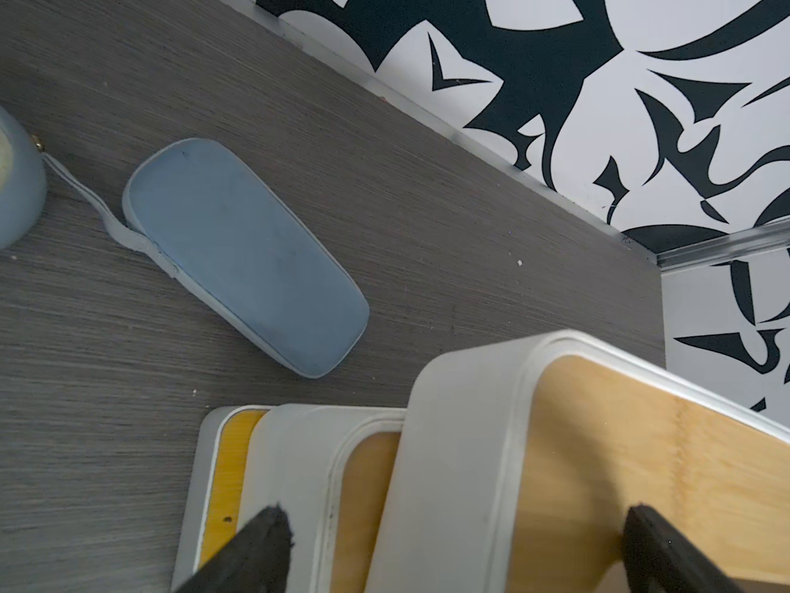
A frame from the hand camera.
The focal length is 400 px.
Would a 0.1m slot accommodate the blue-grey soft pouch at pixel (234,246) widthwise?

yes

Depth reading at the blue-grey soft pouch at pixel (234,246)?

0.268m

